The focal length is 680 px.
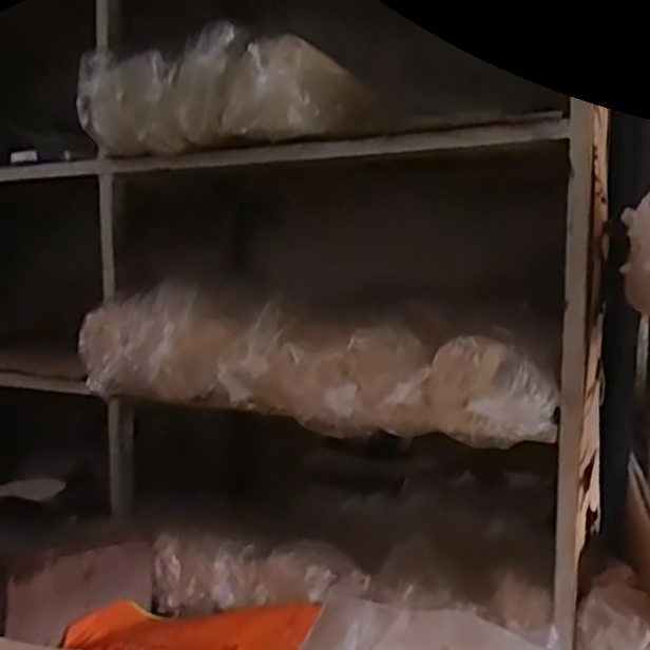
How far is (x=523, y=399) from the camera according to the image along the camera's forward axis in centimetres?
81.0

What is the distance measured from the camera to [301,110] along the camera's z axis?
915 mm

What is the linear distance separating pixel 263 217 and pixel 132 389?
1.812ft

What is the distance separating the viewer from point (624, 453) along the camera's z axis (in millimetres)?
1181

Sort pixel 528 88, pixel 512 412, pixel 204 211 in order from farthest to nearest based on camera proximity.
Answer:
pixel 204 211 > pixel 528 88 > pixel 512 412

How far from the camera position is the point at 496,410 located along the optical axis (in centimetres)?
77.3

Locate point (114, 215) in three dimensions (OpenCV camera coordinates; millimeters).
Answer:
(-372, -193, 1209)

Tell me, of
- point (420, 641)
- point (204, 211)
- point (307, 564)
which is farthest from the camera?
point (204, 211)

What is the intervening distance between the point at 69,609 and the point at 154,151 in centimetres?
68.4

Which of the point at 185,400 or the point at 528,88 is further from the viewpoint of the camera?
the point at 528,88

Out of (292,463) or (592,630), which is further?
(292,463)

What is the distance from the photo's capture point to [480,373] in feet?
2.754

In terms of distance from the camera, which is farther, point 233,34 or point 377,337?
point 233,34

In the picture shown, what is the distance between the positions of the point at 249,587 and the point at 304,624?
15.8 centimetres

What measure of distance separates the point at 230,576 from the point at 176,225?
674mm

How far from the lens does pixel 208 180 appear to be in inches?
51.83

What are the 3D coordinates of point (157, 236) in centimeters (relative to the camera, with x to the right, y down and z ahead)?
(-33.4, -17.6, 136.5)

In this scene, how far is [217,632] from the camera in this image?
935mm

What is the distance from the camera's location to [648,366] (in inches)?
53.51

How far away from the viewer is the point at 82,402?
5.033ft

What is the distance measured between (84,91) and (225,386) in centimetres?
52.0

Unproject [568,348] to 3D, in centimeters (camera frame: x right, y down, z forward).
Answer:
(29.8, 2.9, 83.9)

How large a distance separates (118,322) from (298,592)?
490mm
